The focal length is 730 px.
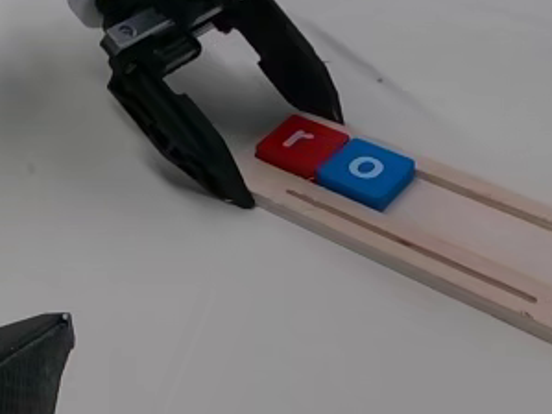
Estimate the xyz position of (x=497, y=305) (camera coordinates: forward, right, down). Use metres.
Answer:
(0.248, 0.075, 0.034)

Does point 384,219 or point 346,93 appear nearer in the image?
point 384,219

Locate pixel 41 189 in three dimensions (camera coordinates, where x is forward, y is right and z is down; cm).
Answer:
(31.6, -10.3, -0.7)

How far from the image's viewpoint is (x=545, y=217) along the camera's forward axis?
0.896ft

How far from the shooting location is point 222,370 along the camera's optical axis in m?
0.242

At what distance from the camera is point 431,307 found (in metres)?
0.259

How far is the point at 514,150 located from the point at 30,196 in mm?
208

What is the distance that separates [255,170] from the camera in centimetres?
31.1

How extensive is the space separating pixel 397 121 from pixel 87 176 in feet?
0.462

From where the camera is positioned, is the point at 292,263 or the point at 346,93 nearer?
the point at 292,263

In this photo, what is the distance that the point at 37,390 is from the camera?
0.283 ft

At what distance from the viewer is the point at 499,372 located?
236mm

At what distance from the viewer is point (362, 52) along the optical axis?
0.379 metres

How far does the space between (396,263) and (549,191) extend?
7.3 cm

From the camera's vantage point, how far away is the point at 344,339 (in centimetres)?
25.1

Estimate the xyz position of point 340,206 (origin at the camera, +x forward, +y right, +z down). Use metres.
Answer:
(0.288, 0.025, 0.000)

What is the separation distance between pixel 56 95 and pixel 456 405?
24.7 cm

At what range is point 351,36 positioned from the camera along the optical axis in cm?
39.1

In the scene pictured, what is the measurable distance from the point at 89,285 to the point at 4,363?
0.203 meters

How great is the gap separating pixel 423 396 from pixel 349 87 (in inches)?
6.70
